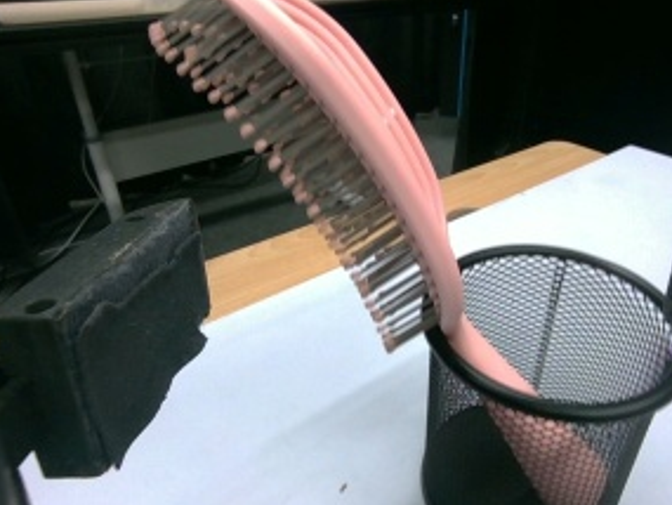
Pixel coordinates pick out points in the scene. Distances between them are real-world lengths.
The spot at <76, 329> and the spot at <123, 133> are 1.67 meters apart.
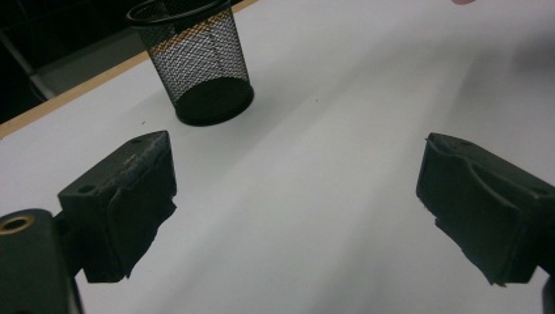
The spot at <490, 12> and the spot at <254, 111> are 0.33 meters apart.
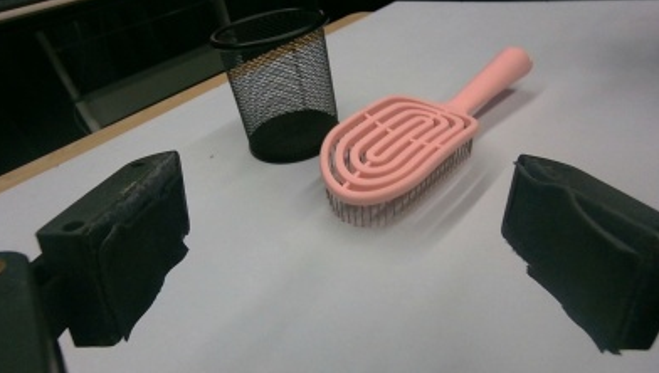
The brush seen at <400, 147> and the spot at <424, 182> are 0.03 meters apart.
